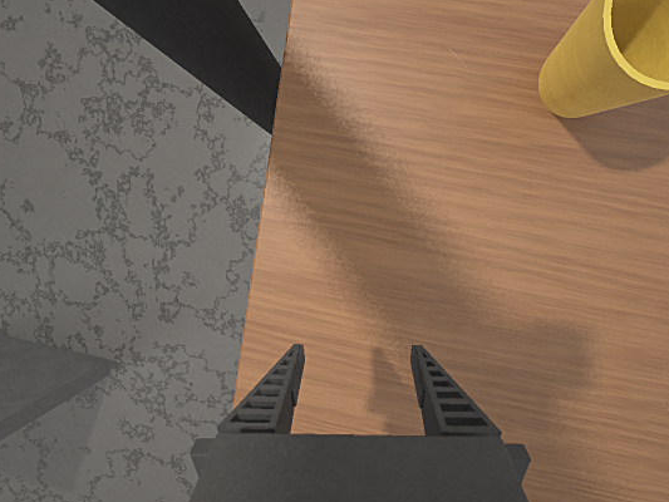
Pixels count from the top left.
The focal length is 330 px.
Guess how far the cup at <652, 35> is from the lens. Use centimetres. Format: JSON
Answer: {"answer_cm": 18.2}
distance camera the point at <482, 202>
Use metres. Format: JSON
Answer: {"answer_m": 0.230}
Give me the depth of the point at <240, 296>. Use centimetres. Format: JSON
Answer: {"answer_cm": 103.8}
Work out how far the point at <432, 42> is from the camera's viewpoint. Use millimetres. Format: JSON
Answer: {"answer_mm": 224}
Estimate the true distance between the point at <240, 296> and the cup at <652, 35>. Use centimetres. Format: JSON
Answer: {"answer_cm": 101.0}
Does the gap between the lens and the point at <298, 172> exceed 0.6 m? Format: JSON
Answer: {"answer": false}
